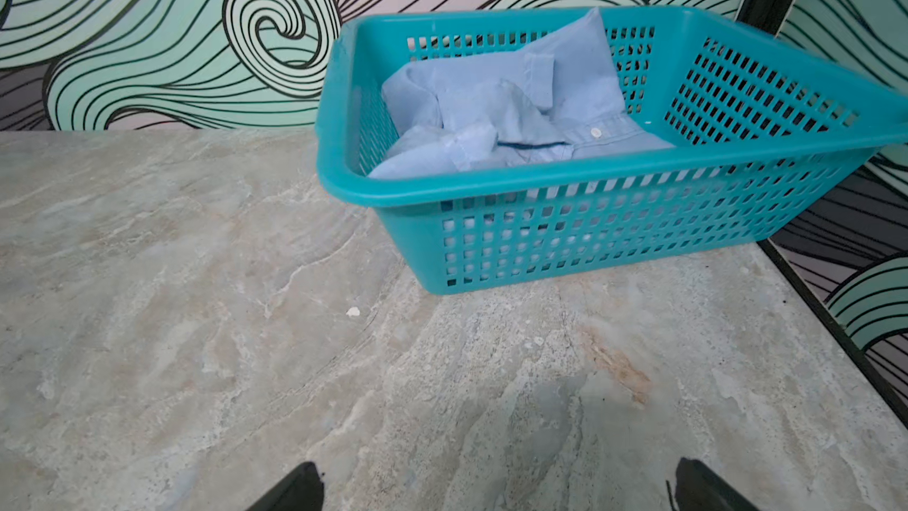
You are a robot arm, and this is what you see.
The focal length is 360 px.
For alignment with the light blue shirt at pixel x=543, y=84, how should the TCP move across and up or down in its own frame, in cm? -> To center the light blue shirt at pixel x=543, y=84 on the tool axis, the gripper moves 5.2 cm to the right and 8.8 cm up.
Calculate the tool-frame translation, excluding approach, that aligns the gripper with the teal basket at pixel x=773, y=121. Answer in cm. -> Aligning the claw with the teal basket at pixel x=773, y=121 in the gripper's own frame takes 23.1 cm to the right and 6.3 cm up.
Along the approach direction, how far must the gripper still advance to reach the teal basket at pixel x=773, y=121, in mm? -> Measured along the approach axis, the fingertips are short of the teal basket at pixel x=773, y=121 by 249 mm.
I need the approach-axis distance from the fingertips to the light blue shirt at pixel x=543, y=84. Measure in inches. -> For the fingertips to be even with the light blue shirt at pixel x=543, y=84, the arm must advance 12.5 in.
